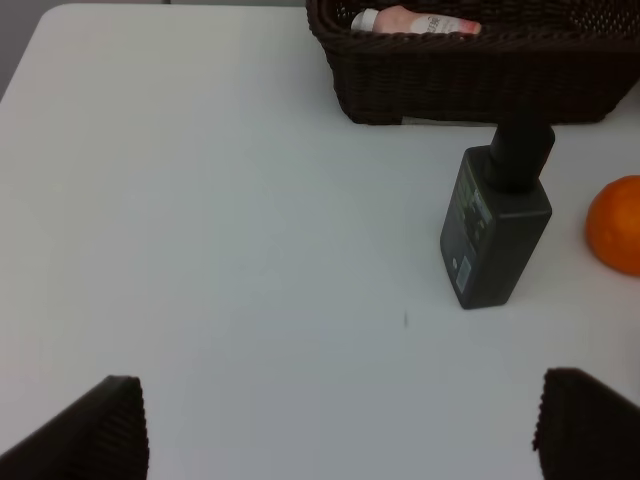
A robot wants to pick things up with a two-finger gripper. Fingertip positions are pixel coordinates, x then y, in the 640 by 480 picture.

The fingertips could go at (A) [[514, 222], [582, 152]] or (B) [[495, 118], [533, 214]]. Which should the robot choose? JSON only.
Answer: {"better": "B", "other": "slips"}

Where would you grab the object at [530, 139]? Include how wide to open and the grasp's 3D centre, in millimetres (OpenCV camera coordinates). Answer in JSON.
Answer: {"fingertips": [[471, 143], [565, 176]], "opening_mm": 57, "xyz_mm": [120, -46, 370]}

